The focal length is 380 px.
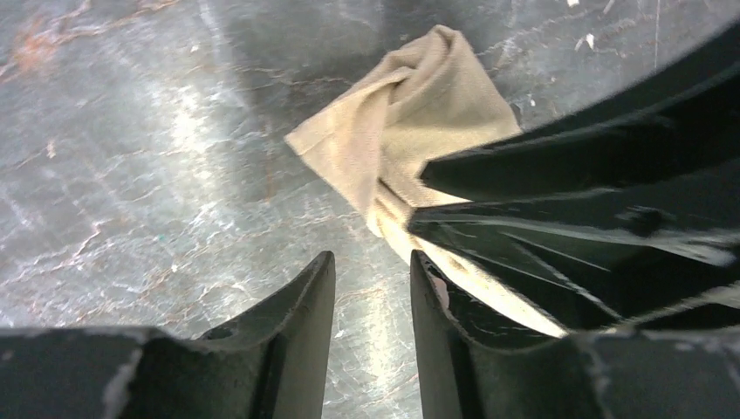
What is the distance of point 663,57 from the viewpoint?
8.48 inches

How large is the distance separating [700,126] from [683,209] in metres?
0.035

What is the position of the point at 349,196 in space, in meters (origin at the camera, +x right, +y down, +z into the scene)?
(-0.012, -0.006, 0.170)

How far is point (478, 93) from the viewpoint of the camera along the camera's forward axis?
0.560 ft

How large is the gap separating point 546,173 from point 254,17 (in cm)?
12.9

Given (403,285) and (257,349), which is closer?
(257,349)

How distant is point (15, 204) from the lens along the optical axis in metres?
0.156

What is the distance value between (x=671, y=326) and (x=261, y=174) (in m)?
0.171

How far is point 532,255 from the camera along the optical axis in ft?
0.427

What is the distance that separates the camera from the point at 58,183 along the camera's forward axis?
157mm

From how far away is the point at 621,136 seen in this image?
0.117 meters

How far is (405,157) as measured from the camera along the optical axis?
0.593 feet

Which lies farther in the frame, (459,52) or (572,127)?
(459,52)

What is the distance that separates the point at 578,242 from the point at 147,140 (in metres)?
0.171

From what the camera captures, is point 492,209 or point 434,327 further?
point 492,209

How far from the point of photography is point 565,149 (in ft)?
0.416

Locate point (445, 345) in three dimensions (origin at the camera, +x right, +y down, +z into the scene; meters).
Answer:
(0.013, 0.026, 0.072)

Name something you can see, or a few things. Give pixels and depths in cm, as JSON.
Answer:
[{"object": "worktop", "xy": [131, 174], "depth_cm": 16.3}]
